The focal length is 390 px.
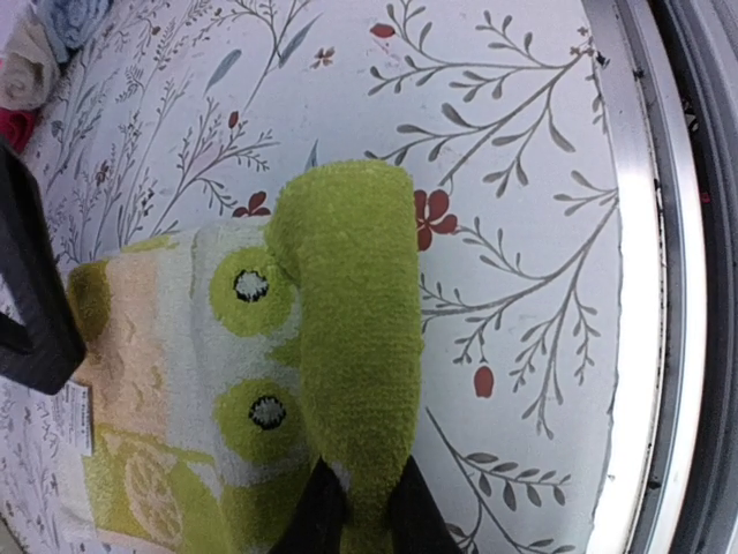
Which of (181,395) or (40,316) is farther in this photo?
(181,395)

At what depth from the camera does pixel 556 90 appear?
105 millimetres

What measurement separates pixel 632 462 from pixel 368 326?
0.294 feet

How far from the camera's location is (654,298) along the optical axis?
9.9cm

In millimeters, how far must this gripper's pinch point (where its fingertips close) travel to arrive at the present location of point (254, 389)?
37

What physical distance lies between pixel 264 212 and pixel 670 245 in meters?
0.141

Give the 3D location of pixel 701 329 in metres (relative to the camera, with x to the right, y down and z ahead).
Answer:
(0.107, 0.019, 0.093)

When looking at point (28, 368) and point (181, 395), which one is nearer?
point (28, 368)

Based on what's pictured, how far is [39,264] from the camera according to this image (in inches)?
3.41

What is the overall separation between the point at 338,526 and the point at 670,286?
11.9cm

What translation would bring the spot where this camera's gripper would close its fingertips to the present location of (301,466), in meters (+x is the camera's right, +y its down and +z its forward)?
(-0.017, 0.000, 0.001)

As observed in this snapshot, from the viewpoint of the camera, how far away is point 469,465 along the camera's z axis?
0.097 m

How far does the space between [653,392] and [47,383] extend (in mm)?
188

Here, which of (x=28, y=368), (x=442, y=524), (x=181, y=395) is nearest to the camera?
(x=442, y=524)

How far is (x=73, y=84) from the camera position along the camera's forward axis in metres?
0.235

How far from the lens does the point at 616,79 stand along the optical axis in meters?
0.104

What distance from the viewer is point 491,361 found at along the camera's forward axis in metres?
0.100

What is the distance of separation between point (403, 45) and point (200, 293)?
11.0 cm

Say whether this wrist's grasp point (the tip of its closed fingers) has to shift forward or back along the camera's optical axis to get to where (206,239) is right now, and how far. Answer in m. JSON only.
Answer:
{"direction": "forward", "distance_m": 0.018}

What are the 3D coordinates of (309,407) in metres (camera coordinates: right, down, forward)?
(-0.013, 0.030, 0.084)

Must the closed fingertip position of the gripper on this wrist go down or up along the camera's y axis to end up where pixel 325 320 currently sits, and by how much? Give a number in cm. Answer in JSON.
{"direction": "up", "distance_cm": 4.2}

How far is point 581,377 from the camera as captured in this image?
0.091 metres

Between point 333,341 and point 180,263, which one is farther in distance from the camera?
point 180,263

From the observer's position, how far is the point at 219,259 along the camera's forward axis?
10.8 centimetres

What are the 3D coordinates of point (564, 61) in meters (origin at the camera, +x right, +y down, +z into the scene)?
(0.065, -0.069, 0.105)

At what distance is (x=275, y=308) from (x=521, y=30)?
4.83 inches

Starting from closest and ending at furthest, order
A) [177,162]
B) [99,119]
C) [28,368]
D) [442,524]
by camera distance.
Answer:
[442,524]
[28,368]
[177,162]
[99,119]
